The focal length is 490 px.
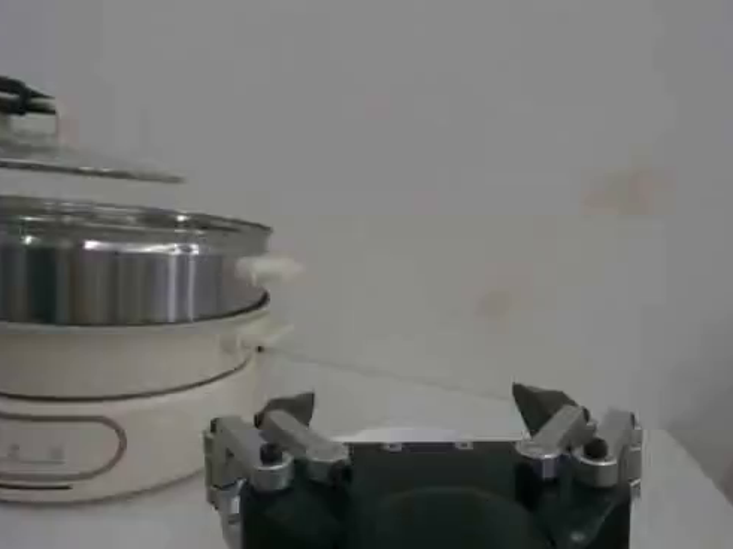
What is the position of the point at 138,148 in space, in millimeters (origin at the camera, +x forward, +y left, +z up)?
(814, 371, 205)

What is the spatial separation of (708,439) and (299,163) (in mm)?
715

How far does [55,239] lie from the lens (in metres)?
0.35

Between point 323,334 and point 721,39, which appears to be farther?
point 323,334

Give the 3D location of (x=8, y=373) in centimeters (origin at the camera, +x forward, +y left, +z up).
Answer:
(37.3, 26.6, -7.4)

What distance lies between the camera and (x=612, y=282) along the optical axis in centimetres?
66.0

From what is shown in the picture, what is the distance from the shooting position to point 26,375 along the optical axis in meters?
0.37

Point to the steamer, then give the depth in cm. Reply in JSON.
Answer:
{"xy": [91, 343], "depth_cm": 37.2}

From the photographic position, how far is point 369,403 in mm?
645

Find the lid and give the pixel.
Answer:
(41, 157)

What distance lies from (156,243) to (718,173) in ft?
2.19

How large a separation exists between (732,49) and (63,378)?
803 millimetres

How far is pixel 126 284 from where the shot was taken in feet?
1.22

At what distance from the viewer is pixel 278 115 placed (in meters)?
0.75

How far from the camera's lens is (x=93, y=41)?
80.7cm

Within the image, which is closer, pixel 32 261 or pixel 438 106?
pixel 32 261

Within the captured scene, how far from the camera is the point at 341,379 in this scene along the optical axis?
2.371 feet

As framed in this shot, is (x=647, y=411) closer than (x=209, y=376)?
No
